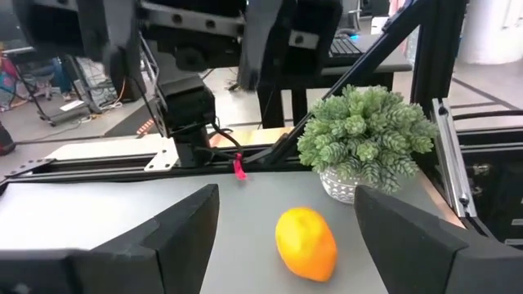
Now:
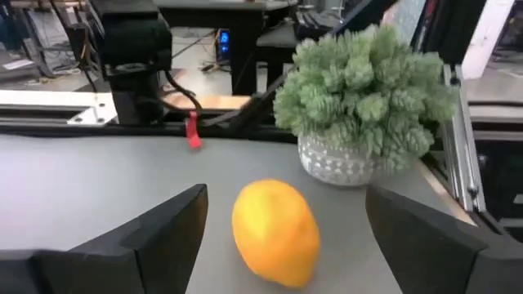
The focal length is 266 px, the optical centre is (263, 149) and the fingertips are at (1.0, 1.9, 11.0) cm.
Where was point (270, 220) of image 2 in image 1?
[299, 235]
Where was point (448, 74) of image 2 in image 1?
[437, 106]
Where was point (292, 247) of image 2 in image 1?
[316, 254]
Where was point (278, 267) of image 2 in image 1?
[308, 268]
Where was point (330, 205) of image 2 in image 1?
[347, 220]
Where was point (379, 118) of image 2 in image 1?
[372, 157]
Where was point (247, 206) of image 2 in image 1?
[283, 227]
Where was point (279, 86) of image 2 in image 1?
[302, 128]
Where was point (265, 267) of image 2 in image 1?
[299, 268]
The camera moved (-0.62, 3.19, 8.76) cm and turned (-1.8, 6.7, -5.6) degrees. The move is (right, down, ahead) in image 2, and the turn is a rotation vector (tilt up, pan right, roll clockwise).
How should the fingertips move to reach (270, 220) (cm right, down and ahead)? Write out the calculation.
In image 1: (299, 235)
Lens distortion: small, but the point shifts too little to triangulate reliably
Depth by eye ≈ 16.0 cm
Right of the camera = (x - centre x) × depth / focal length = (270 - 263) × 16.0 / 266 = 0.4 cm
Down from the camera = (y - centre y) × depth / focal length = (220 - 149) × 16.0 / 266 = 4.3 cm
From the fingertips = (right, down, depth) - fingertips = (0.4, 4.3, 16.0) - (1.0, 1.9, 11.0) = (-0.6, 2.4, 5.0) cm
Would closing now pinch that exact spot? no
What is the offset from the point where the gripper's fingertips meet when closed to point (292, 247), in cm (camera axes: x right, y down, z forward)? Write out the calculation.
In image 1: (316, 254)
Lens distortion: small
Corrected for the turn = (316, 254) rotated by (1.8, -6.7, 5.6) degrees = (274, 246)
Disparity in x = 274 - 292 = -18 px
Pixels from centre = 274 - 263 = 11 px
Depth = (focal length × move right - pixels from centre × move ahead) / disparity = (266 × (-0.62) - 11 × 8.76) / (-18) = (-164.92 - 96.36) / (-18) = -261.28 / (-18) = 14.5 cm
Right of the camera = (x - centre x) × depth / focal length = (292 - 263) × 14.5 / 266 = 1.6 cm
Down from the camera = (y - centre y) × depth / focal length = (247 - 149) × 14.5 / 266 = 5.3 cm
From the fingertips = (right, down, depth) - fingertips = (1.6, 5.3, 14.5) - (1.0, 1.9, 11.0) = (0.6, 3.4, 3.5) cm
Would closing now pinch that exact spot? no
